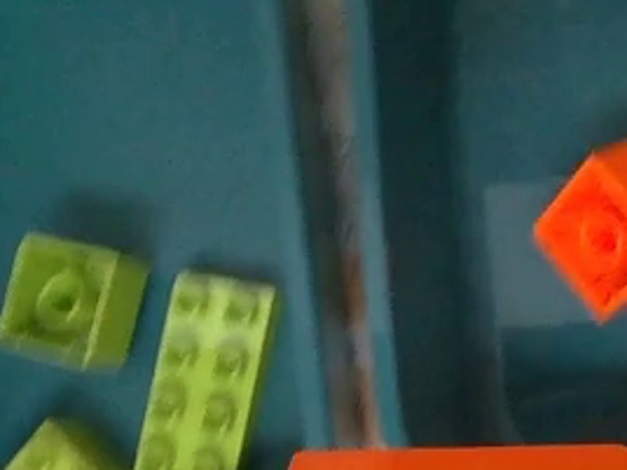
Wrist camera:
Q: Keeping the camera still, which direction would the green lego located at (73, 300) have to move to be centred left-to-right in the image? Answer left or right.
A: right
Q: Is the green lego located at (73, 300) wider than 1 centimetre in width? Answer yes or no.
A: Yes.
